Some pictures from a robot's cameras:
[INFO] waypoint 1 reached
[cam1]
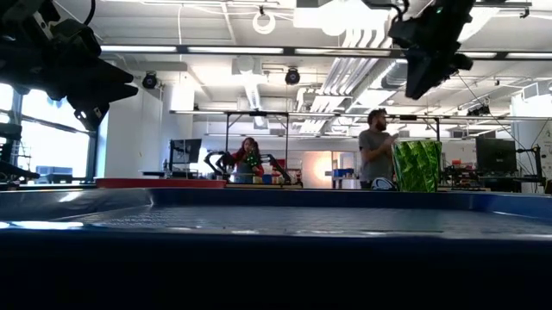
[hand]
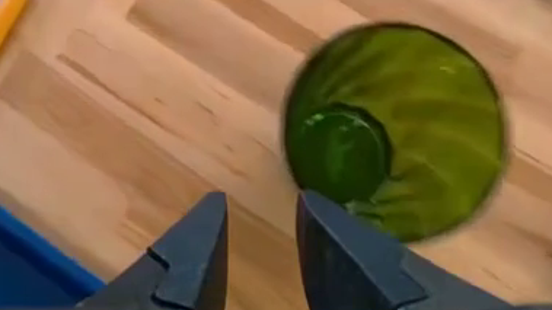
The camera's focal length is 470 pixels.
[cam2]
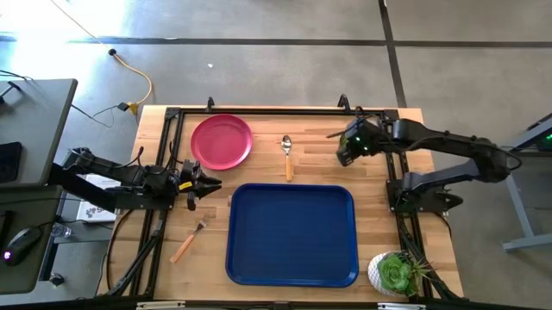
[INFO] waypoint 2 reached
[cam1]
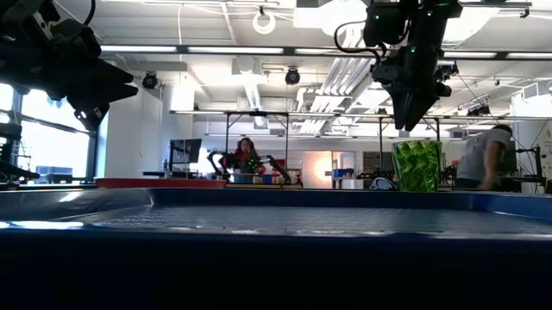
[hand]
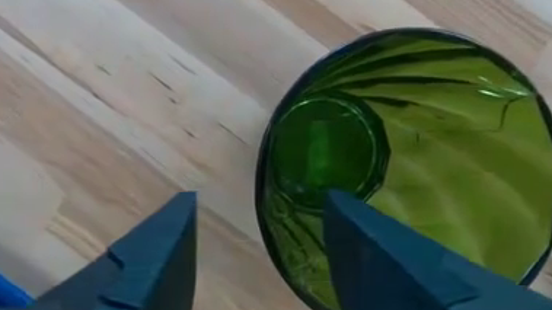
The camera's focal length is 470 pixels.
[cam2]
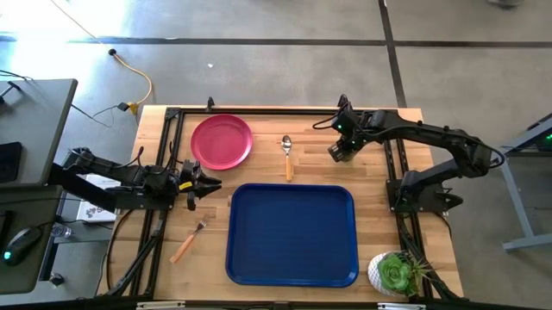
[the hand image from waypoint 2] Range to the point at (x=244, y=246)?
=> 25.0 cm
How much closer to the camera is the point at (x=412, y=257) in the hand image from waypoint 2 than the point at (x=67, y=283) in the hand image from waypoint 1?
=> 19.5 cm
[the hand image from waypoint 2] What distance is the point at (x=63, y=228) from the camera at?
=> 23.5 cm
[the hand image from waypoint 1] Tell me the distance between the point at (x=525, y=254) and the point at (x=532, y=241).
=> 0.9 cm
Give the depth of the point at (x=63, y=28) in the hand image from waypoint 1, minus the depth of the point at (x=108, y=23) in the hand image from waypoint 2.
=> 7.0 cm
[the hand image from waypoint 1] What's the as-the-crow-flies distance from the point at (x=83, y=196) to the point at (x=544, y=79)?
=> 30.4 cm
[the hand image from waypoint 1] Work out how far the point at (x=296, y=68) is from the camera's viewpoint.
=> 30.9 cm
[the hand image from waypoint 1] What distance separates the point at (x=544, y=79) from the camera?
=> 32.1 cm
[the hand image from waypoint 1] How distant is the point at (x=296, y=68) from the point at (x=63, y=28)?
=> 15.8 cm
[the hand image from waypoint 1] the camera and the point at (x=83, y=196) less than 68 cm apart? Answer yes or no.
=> yes
